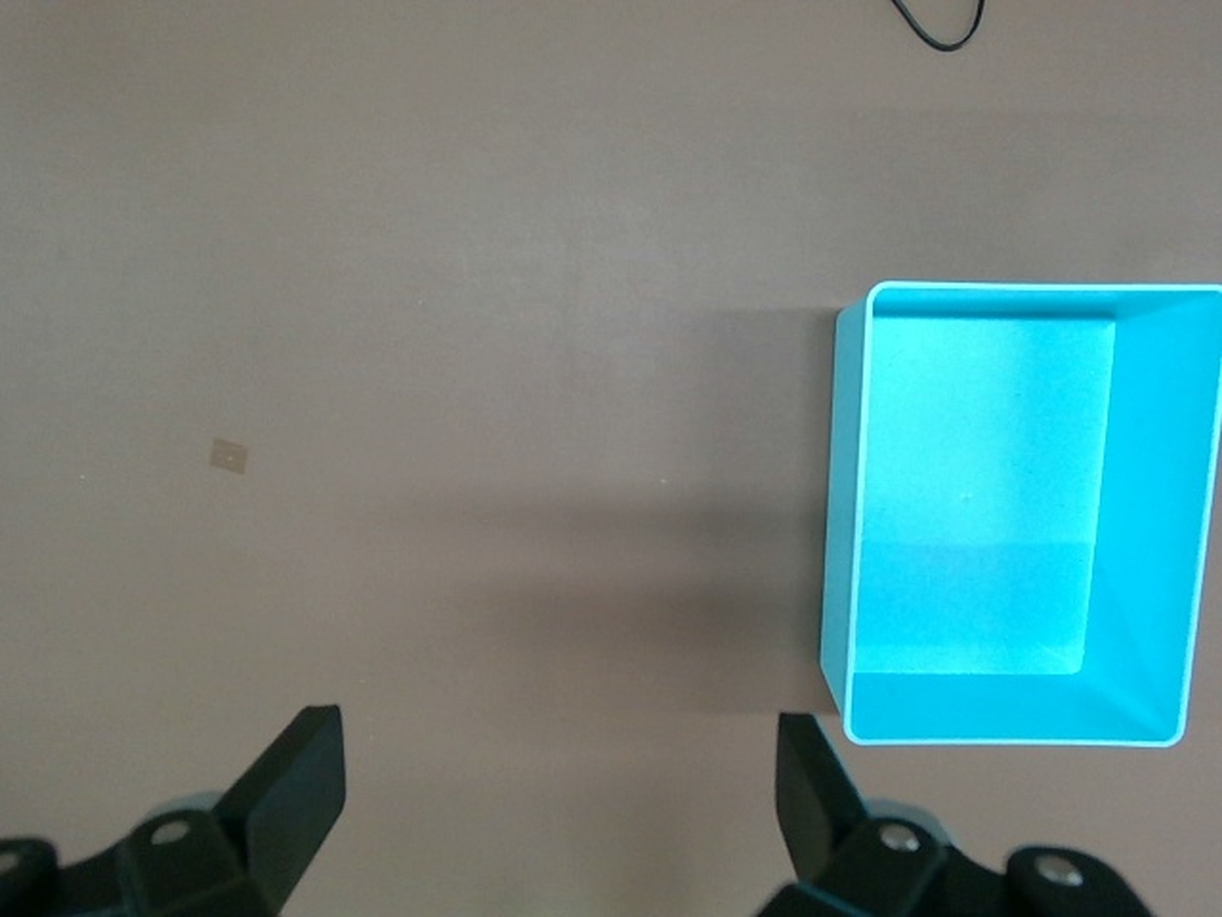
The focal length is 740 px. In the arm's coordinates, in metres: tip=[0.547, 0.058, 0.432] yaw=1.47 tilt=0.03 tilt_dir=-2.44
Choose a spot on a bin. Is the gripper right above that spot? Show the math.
Bin: at (839, 497)
Where the gripper would land: (608, 482)
Gap right in the image ≈ 0.177 m
Gap up in the image ≈ -0.009 m
Image right, in the arm's axes = (cos(yaw), sin(yaw)) = (cos(1.47), sin(1.47)) = (0.101, 0.995)
Image up, in the arm's axes = (-sin(yaw), cos(yaw)) = (-0.995, 0.101)
Move = gap right × image right + gap up × image up = 0.177 × (0.101, 0.995) + (-0.009) × (-0.995, 0.101) = (0.027, 0.175) m
Goal = tip + move = (0.547, 0.058) + (0.027, 0.175) = (0.574, 0.233) m
Distance to move = √(0.027² + 0.175²) = 0.177 m
Lined up (within 0.02 m)? 0.177 ≥ 0.02, so no
